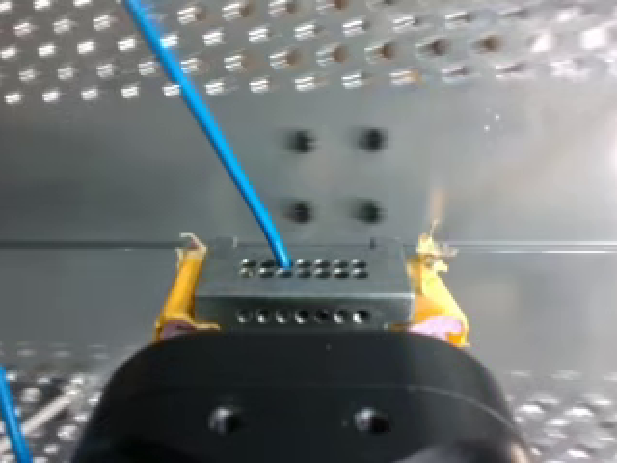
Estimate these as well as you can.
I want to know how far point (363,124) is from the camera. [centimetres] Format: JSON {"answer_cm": 24.8}
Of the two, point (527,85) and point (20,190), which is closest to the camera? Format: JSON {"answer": "point (527,85)"}
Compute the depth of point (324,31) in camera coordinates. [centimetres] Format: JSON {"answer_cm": 24.3}
